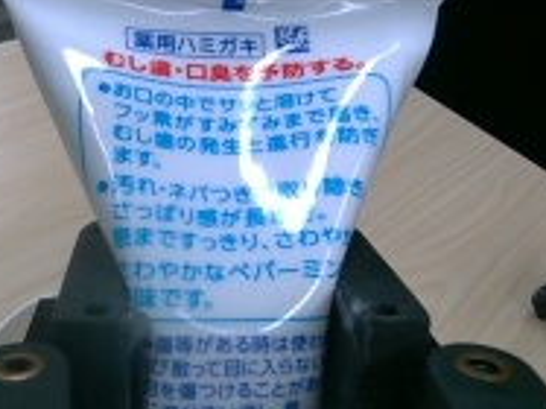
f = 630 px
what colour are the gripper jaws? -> The gripper jaws are black.
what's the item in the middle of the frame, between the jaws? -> A tube of toothpaste
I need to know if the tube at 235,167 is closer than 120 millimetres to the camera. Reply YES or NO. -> YES
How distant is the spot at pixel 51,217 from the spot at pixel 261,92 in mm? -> 313 millimetres
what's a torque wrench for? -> It tightens bolts or nuts to a set torque.
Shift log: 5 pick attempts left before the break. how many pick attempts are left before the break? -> There are 5 pick attempts left.
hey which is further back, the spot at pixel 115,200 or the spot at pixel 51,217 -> the spot at pixel 51,217
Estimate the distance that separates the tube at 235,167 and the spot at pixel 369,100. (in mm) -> 20 millimetres
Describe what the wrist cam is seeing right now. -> A white toothpaste tube with blue and red Japanese text is between the black gripper jaws. Behind it is a light wood-grain surface, with a dark area at the upper right. Glare off the shiny tube washes out some of the text.
